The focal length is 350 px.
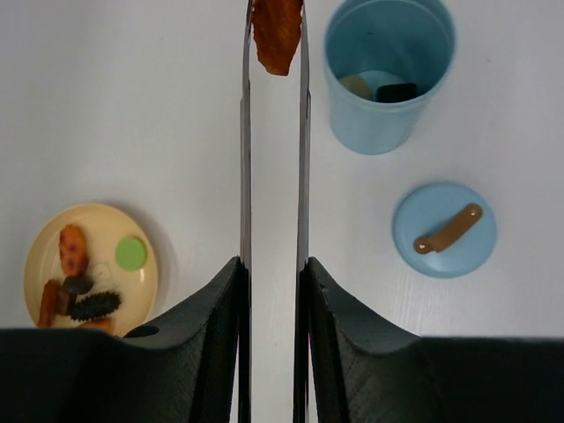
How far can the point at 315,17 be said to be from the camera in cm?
44.9

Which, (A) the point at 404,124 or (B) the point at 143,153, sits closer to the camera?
(A) the point at 404,124

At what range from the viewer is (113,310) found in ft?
1.472

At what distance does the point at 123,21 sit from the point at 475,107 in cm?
49.3

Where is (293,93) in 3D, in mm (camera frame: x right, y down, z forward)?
(15, -155, 444)

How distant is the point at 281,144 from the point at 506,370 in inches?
16.63

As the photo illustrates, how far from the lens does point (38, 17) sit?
524mm

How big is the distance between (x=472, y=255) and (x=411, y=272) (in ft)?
0.223

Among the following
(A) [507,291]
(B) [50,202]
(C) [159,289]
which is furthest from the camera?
(B) [50,202]

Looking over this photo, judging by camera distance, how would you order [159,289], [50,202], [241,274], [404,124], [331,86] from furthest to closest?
[50,202]
[159,289]
[404,124]
[331,86]
[241,274]

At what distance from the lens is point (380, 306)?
0.403 m

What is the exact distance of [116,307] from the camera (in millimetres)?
447

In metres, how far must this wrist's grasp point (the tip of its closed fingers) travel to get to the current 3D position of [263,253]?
0.286

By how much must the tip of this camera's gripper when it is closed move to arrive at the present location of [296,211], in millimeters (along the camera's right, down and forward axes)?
(22, -23, 281)

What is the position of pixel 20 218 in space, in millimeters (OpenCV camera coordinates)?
(-381, 5, 497)

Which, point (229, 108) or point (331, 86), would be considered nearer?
point (331, 86)

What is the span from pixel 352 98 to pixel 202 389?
10.16 inches

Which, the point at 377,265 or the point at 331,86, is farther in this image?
the point at 377,265

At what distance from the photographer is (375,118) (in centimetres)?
29.8

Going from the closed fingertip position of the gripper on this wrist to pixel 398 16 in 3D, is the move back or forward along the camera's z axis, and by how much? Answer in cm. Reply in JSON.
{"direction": "forward", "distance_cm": 15.6}

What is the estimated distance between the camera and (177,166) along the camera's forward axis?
462mm

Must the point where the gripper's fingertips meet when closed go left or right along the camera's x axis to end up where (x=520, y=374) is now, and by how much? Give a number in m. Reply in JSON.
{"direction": "right", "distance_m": 0.026}

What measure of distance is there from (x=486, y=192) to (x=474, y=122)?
8.4 cm

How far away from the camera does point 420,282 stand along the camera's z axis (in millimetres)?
398

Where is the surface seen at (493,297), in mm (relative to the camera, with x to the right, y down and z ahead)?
(238, 93, 383)

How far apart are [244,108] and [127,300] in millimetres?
296

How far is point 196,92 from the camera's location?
467mm
